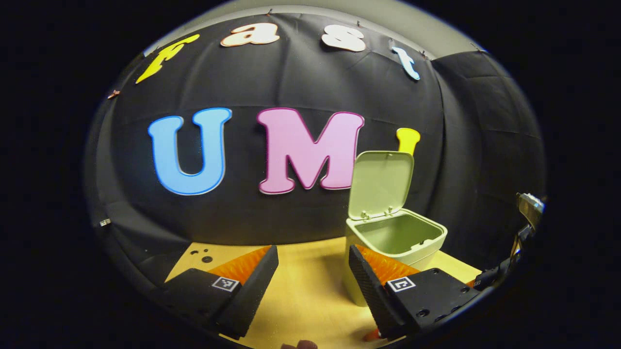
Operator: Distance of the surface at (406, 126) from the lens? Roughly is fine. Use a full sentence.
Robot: Judging by eye, the surface at (406, 126) is 57 cm from the camera.
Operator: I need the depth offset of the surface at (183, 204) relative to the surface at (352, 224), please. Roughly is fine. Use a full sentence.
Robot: Along the viewing axis, the surface at (183, 204) lies beyond the surface at (352, 224) by 6 cm.
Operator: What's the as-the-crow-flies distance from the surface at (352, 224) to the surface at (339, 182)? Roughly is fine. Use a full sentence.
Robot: The actual distance between the surface at (352, 224) and the surface at (339, 182) is close to 21 cm.
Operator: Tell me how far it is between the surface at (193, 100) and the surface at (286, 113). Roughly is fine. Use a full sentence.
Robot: As the crow flies, the surface at (193, 100) to the surface at (286, 113) is 33 cm.
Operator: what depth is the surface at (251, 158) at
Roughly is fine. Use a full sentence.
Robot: The surface at (251, 158) appears at a camera distance of 44 cm.
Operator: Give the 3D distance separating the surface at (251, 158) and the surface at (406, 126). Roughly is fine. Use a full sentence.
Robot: The 3D distance between the surface at (251, 158) and the surface at (406, 126) comes to 66 cm.
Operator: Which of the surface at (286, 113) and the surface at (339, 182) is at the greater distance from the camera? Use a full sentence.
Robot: Of the surface at (286, 113) and the surface at (339, 182), the one farther from the camera is the surface at (339, 182).
